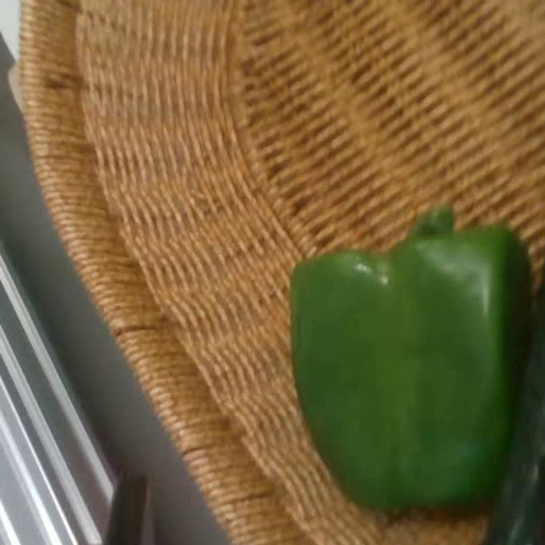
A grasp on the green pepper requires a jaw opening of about 6cm.
